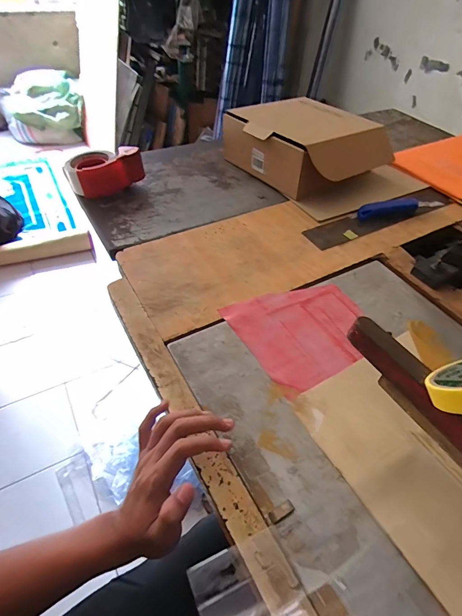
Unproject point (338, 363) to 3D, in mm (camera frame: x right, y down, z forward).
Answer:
(143, 74, 478)

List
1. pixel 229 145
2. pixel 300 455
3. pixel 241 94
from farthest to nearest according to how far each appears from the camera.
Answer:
pixel 241 94, pixel 229 145, pixel 300 455

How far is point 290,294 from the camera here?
1.855ft

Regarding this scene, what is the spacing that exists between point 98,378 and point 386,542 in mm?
1292

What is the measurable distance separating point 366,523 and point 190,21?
243.9cm

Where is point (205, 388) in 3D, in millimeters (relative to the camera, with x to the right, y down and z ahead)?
(-32, 99, 444)

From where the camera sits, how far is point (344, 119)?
78.4cm

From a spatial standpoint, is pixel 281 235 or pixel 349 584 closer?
pixel 349 584

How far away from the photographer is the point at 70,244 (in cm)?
201.1

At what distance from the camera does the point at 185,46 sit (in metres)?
2.07

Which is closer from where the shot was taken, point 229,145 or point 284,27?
point 229,145

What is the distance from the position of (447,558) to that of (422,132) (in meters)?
1.22

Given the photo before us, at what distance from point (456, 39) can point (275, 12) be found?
0.86m

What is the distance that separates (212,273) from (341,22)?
6.664 ft

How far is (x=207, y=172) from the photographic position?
0.84m

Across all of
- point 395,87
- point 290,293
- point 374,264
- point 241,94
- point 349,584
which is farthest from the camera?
point 241,94

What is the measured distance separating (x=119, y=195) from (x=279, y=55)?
167.2 centimetres

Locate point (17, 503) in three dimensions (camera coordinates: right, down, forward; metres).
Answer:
(-0.698, 0.639, 1.171)

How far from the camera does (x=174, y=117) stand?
246.5 centimetres

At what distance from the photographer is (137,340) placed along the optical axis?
49.5 centimetres

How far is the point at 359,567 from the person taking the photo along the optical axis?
0.33 m

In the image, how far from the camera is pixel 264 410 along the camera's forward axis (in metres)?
0.43
